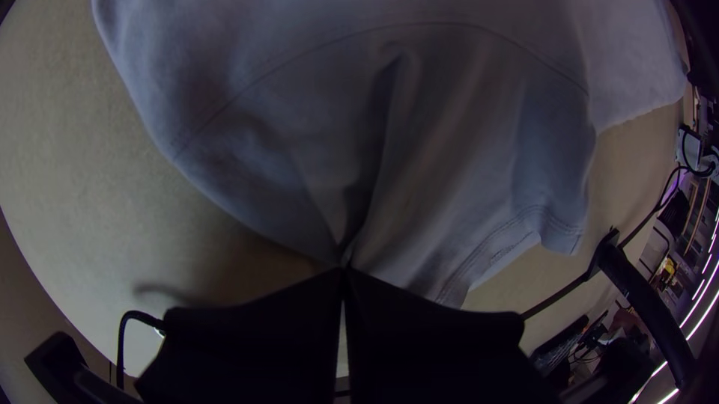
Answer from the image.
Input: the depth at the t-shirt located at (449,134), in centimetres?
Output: The t-shirt located at (449,134) sits about 8.7 centimetres away.
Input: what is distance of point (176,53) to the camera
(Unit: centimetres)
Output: Looks like 6.3 centimetres.
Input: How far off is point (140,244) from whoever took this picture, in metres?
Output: It's roughly 0.107 metres from the lens.
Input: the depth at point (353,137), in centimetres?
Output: Looks like 8.8 centimetres.
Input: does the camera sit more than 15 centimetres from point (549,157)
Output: No.
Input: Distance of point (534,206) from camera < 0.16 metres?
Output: Yes.
